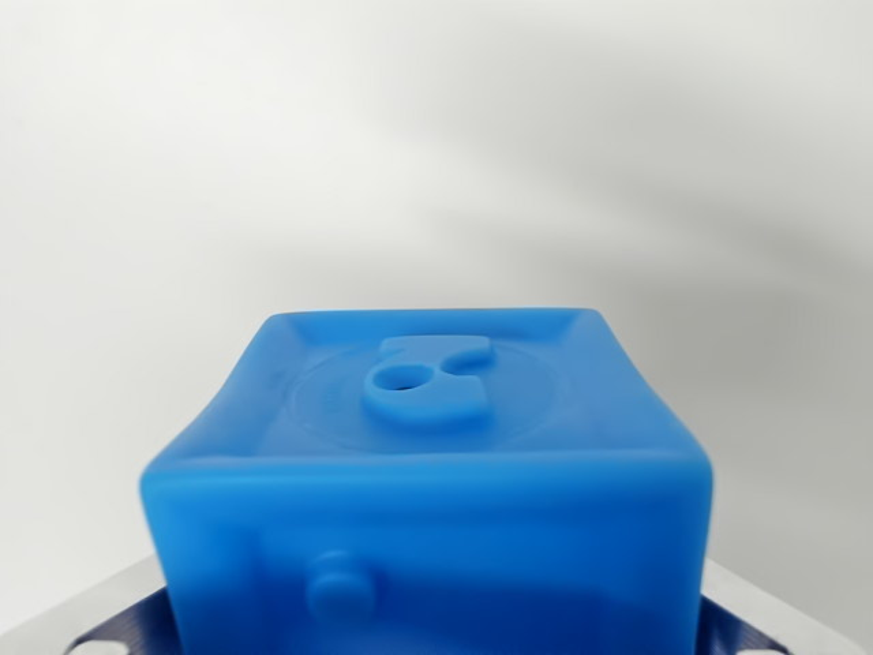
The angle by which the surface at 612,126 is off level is 0 deg.
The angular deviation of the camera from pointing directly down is 16 deg.
